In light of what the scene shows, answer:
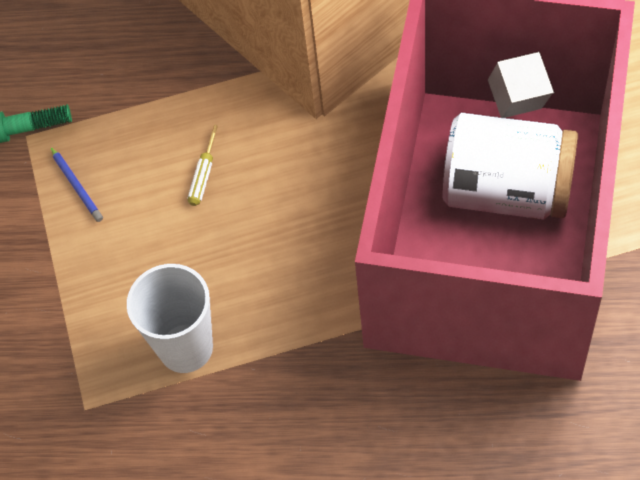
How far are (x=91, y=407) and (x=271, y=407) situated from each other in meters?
0.17

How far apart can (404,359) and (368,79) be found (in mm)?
316

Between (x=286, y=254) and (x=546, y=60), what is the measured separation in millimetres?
311

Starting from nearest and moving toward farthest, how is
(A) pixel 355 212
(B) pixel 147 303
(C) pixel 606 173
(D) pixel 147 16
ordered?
(C) pixel 606 173 < (B) pixel 147 303 < (A) pixel 355 212 < (D) pixel 147 16

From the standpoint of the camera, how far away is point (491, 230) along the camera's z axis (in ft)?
4.27

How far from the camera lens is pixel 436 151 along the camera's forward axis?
4.429 feet

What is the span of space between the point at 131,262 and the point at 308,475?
28.0cm

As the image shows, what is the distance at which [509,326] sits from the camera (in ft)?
3.79

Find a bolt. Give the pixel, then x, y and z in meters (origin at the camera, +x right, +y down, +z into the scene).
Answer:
[33,121], at (-0.292, -0.121, 1.379)

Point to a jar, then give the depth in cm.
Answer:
(509, 166), 123.9 cm

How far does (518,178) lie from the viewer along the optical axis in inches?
48.77

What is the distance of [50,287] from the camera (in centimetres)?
131.0

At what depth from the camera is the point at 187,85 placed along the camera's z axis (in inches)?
55.70

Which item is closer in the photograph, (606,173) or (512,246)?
(606,173)

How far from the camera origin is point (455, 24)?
1.28 meters

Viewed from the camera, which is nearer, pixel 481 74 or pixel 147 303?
pixel 147 303

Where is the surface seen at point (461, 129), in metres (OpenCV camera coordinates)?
(0.131, -0.102, 1.254)

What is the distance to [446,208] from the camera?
1.32 meters

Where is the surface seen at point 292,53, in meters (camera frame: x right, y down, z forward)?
(-0.027, -0.181, 1.314)
